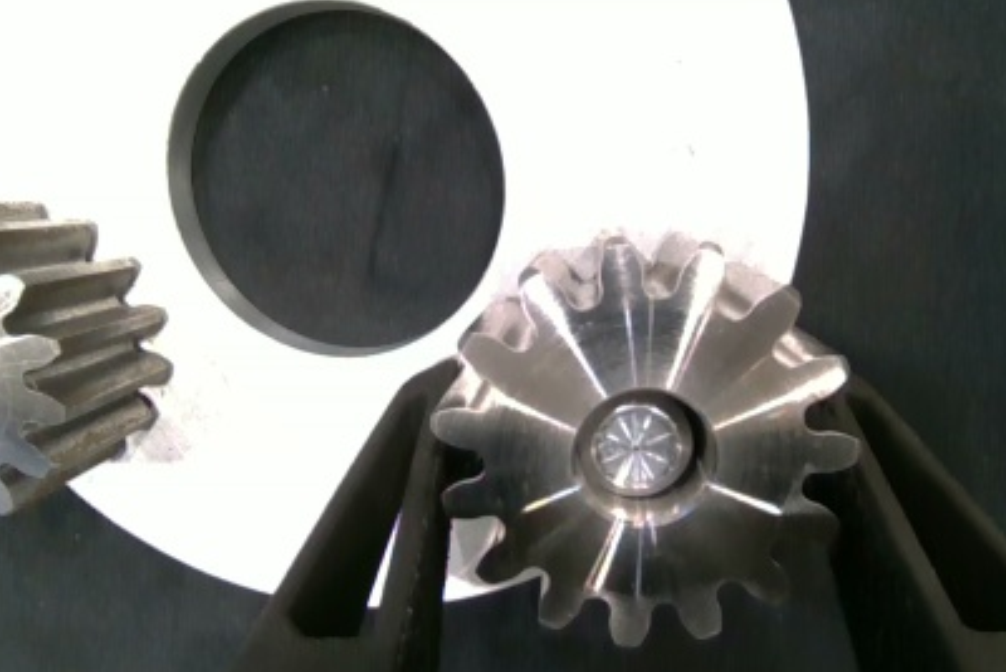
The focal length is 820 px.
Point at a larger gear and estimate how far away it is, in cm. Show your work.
Position in the image: (645, 381)
Endpoints: (594, 596), (707, 244)
Size in pixels = sqrt((707 - 594)**2 + (596 - 244)**2) = 370 px
Real size ~ 4.3 cm
Distance from the camera = focal length * real size / size in pixels = 820 * 4.3 / 370 = 9.5 cm
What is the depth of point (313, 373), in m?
0.130
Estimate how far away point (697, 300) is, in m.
0.091
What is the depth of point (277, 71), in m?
0.123
